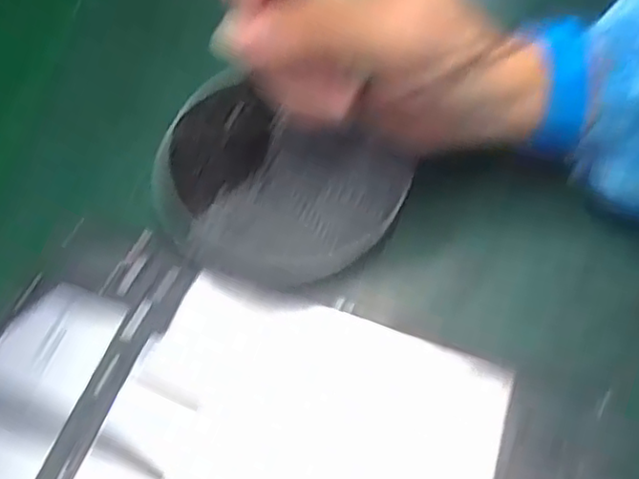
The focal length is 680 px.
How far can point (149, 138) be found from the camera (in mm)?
668

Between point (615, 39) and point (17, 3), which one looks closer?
point (615, 39)

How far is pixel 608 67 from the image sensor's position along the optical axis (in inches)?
11.12

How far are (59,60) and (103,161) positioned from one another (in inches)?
4.08

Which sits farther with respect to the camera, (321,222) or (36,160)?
(36,160)

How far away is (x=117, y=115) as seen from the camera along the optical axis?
66.2cm

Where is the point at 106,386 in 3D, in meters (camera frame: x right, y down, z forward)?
(-0.080, 0.055, 0.253)

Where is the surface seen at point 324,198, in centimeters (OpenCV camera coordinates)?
(0.2, -1.9, 31.6)

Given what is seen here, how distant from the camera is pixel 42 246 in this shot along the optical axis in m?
0.678

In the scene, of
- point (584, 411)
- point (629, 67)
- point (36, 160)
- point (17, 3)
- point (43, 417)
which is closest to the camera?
point (43, 417)

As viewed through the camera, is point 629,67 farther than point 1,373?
Yes

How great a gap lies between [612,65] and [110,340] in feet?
0.757

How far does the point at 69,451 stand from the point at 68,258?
18.80 inches

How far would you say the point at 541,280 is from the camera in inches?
13.24

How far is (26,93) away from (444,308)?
491 millimetres

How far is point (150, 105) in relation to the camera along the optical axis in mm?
656

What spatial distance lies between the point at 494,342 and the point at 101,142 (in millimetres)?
469

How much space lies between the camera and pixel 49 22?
24.16 inches

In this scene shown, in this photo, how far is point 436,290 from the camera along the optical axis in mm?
341

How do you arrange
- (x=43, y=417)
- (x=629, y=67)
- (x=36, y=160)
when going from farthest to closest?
(x=36, y=160)
(x=629, y=67)
(x=43, y=417)

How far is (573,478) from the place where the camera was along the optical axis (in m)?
0.326

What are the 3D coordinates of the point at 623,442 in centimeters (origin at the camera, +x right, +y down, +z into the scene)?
(14.2, 9.5, 32.4)

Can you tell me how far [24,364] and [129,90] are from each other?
441mm
